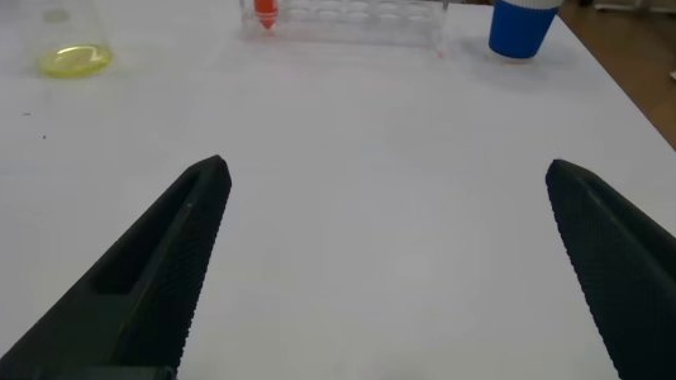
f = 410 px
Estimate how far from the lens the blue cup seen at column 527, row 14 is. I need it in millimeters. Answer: 433 mm
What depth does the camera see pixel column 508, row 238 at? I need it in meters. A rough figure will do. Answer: 0.29 m
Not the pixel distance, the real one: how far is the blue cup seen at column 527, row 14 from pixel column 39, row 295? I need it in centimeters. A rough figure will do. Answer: 49 cm
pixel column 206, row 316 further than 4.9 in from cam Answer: Yes
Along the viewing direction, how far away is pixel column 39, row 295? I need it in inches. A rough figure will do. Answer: 10 in
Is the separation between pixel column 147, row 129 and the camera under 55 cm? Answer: Yes
